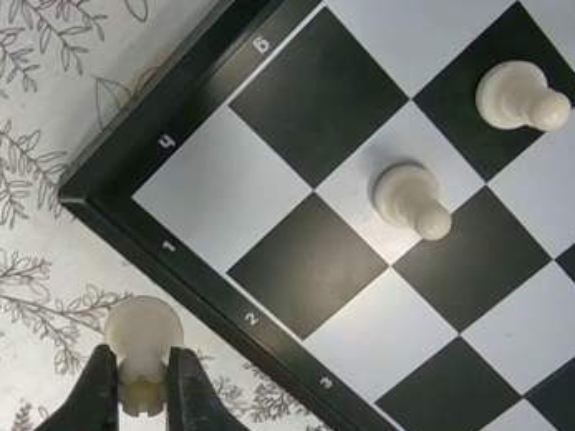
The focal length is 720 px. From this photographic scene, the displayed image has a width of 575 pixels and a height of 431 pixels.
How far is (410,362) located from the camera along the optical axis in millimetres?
213

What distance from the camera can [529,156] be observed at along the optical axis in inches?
7.73

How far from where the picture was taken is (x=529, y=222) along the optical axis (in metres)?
0.204

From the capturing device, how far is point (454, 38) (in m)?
0.181

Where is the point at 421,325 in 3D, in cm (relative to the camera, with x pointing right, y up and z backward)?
(3.6, -3.1, -20.9)

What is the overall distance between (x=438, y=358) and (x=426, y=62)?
85 mm

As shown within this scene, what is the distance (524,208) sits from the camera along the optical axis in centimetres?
20.2

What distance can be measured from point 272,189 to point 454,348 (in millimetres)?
74

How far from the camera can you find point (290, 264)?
194 millimetres

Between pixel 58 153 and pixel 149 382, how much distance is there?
0.093m

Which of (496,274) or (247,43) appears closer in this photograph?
(247,43)

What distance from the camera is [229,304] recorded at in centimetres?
19.5

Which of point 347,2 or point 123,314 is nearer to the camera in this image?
point 123,314

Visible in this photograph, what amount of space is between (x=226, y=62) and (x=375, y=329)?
0.086 metres

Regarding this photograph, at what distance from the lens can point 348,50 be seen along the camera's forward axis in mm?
177

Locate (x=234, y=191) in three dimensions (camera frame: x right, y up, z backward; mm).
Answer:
(-14, 6, -183)

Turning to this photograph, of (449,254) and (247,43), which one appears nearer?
(247,43)

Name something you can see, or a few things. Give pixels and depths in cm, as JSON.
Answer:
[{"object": "pawn", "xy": [143, 329], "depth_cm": 14.3}, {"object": "board", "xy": [320, 92], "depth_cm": 17.9}]
